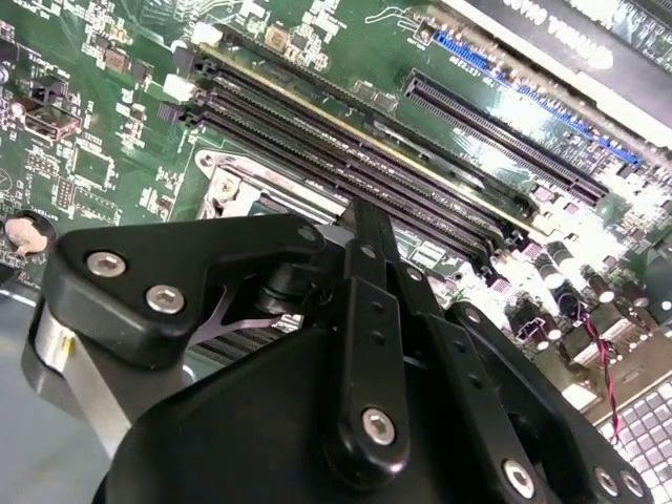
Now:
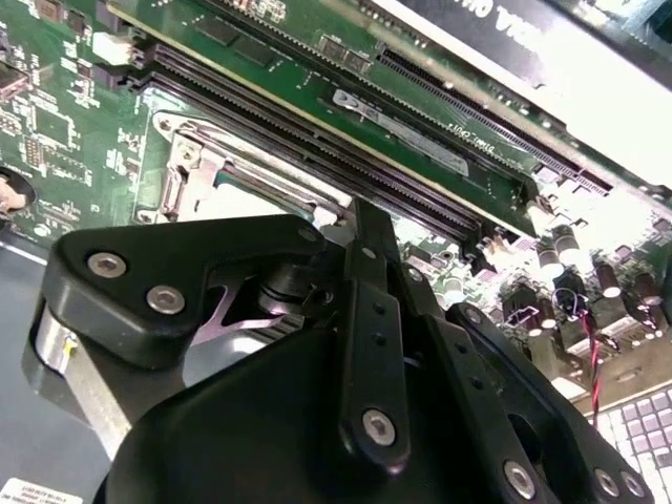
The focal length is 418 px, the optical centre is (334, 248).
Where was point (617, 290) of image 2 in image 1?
[611, 294]
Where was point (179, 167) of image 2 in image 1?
[214, 201]
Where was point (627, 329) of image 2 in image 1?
[624, 331]
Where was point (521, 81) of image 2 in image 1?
[565, 69]
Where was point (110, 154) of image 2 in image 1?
[145, 193]
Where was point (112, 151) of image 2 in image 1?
[148, 190]
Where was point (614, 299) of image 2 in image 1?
[607, 306]
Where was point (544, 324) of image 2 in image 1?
[550, 336]
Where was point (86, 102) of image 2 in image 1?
[131, 143]
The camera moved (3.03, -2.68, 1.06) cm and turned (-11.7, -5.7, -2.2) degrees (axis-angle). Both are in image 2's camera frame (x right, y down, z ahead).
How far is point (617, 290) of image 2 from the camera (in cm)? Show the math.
In image 1: (611, 294)
Lens distortion: small
Without the rotation = (611, 294) rotated by (11.7, 5.7, 2.2) degrees = (673, 221)
Shift in y = 221 - 290 = -69 px
Pixels from centre = 221 - 248 = -27 px
Depth = (focal length * move down - pixels from centre * move ahead) / shift = (418 * (-2.68) - (-27) * 1.06) / (-69) = (-1120.24 - (-28.62)) / (-69) = -1091.62 / (-69) = 15.8 cm
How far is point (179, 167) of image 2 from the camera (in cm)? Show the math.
In image 1: (214, 201)
Lens distortion: small
Without the rotation = (214, 201) rotated by (11.7, 5.7, 2.2) degrees = (257, 109)
Shift in x = 257 - 179 = 78 px
Pixels from centre = 257 - 334 = -77 px
Depth = (focal length * move right - pixels from centre * move ahead) / shift = (418 * 3.03 - (-77) * 1.06) / 78 = (1266.54 - (-81.62)) / 78 = 1348.16 / 78 = 17.3 cm
